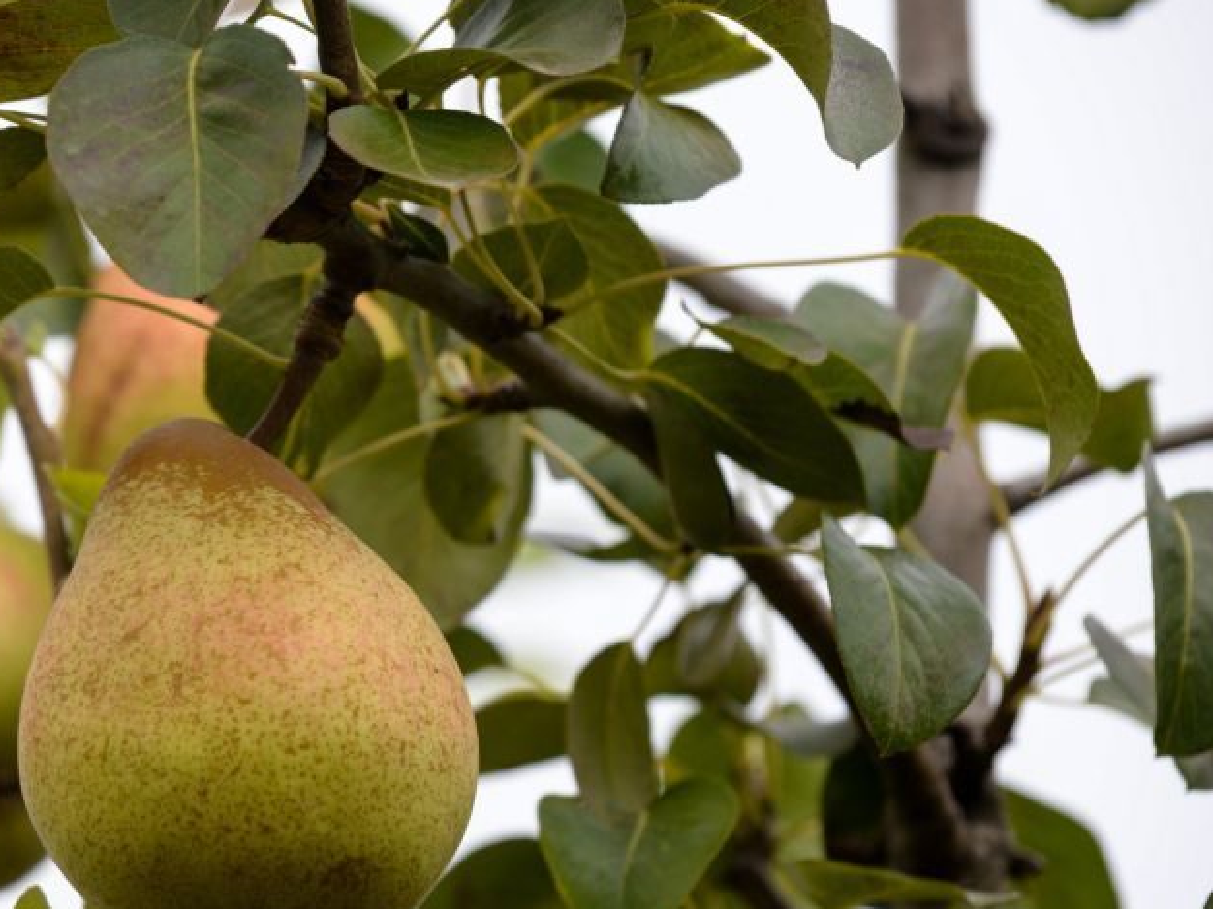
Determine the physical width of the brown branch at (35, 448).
Just about 7 mm.
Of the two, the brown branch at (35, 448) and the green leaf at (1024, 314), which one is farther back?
The brown branch.
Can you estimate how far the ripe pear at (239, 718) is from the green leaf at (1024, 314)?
Somewhere around 180 mm.
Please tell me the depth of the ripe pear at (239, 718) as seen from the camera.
532 mm.
